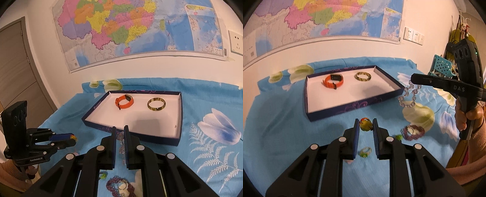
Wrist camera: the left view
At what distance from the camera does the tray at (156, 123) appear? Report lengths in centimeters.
25.2 centimeters
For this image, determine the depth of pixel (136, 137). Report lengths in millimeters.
96 millimeters
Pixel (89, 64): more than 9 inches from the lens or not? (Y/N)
Y
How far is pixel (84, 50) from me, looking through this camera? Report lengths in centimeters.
49.8 centimeters
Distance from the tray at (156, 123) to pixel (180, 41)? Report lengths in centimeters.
30.5 centimeters
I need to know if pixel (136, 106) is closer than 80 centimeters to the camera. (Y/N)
Y
